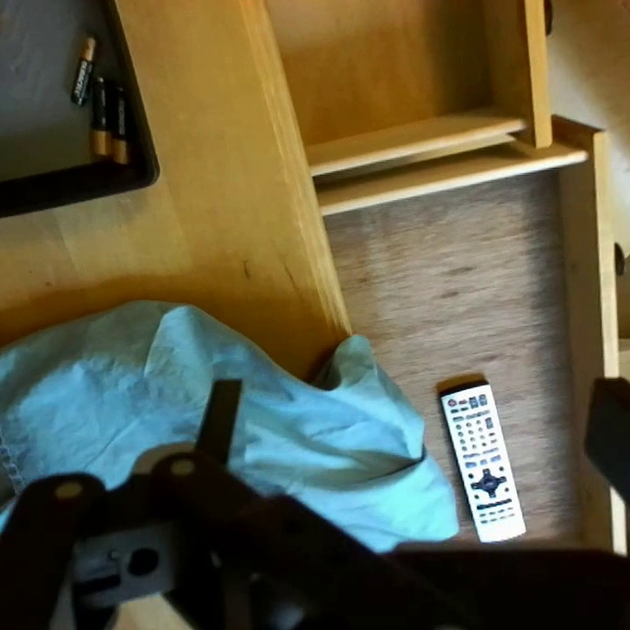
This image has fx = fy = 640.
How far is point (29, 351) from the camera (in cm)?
48.0
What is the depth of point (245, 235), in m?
0.471
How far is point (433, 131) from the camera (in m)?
0.519
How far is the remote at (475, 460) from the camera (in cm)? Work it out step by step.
Physical size: about 5.3 cm
Endpoints: (458, 465), (508, 452)
Size in pixels = sqrt((508 - 458)^2 + (465 - 452)^2) = 52 px
Distance = focal length * physical size / size in pixels = 640 * 5.3 / 52 = 65.2 cm
